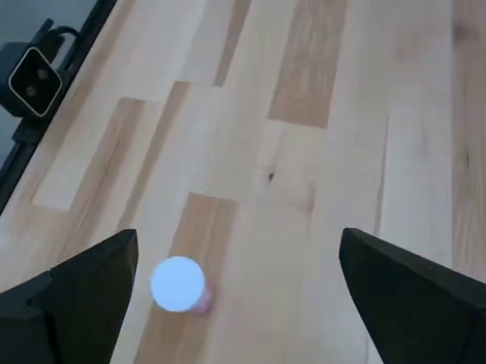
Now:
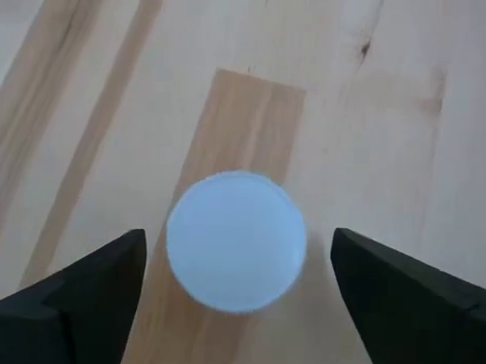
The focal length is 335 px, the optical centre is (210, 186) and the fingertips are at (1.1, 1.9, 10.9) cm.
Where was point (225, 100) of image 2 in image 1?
[193, 210]
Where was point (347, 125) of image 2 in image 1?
[260, 221]
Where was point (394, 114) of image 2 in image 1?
[286, 213]
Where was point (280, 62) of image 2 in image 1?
[223, 186]
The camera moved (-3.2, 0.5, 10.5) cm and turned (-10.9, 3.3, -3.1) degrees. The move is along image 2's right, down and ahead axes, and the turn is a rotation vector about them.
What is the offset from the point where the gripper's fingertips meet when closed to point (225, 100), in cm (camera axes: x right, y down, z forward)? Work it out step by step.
Same point in image 1: (193, 210)
Lens distortion: small
Without the rotation = (193, 210) rotated by (10.9, -3.3, 3.1) degrees = (174, 145)
Parallax in x = 174 - 225 = -51 px
Pixels from centre = 174 - 210 = -36 px
Depth = (focal length × move right - pixels from centre × move ahead) / parallax = (335 × (-3.2) - (-36) × 10.5) / (-51) = (-1072 - (-378)) / (-51) = -694 / (-51) = 13.6 cm
Right of the camera = (x - centre x) × depth / focal length = (225 - 210) × 13.6 / 335 = 0.6 cm
Down from the camera = (y - centre y) × depth / focal length = (100 - 186) × 13.6 / 335 = -3.5 cm
Offset = (right, down, depth) - fingertips = (0.6, -3.5, 13.6) - (1.1, 1.9, 10.9) = (-0.5, -5.4, 2.7) cm
Between the fingers? no
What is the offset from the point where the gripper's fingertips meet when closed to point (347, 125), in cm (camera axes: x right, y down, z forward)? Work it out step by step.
Same point in image 1: (260, 221)
Lens distortion: small
Without the rotation = (260, 221) rotated by (10.9, -3.3, 3.1) degrees = (240, 159)
Parallax in x = 240 - 347 = -107 px
Pixels from centre = 240 - 210 = 30 px
Depth = (focal length × move right - pixels from centre × move ahead) / parallax = (335 × (-3.2) - 30 × 10.5) / (-107) = (-1072 - 315) / (-107) = -1387 / (-107) = 13.0 cm
Right of the camera = (x - centre x) × depth / focal length = (347 - 210) × 13.0 / 335 = 5.3 cm
Down from the camera = (y - centre y) × depth / focal length = (125 - 186) × 13.0 / 335 = -2.4 cm
Offset = (right, down, depth) - fingertips = (5.3, -2.4, 13.0) - (1.1, 1.9, 10.9) = (4.2, -4.3, 2.1) cm
Between the fingers? no
